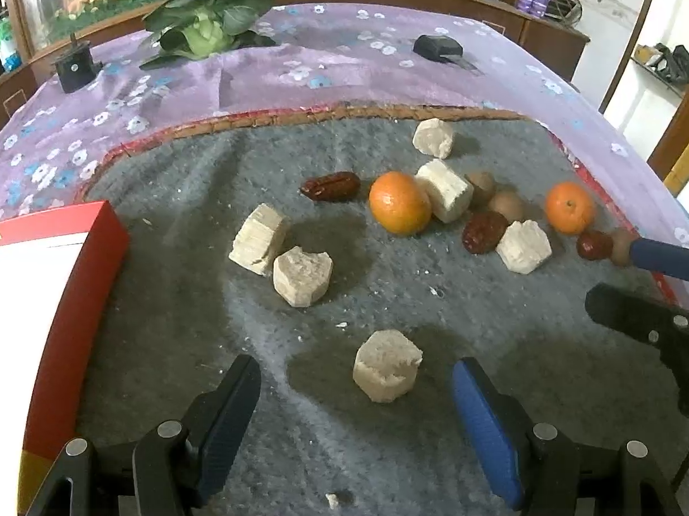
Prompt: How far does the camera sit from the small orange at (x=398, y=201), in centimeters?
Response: 16.0

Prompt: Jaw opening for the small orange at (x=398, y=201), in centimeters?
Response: 3.4

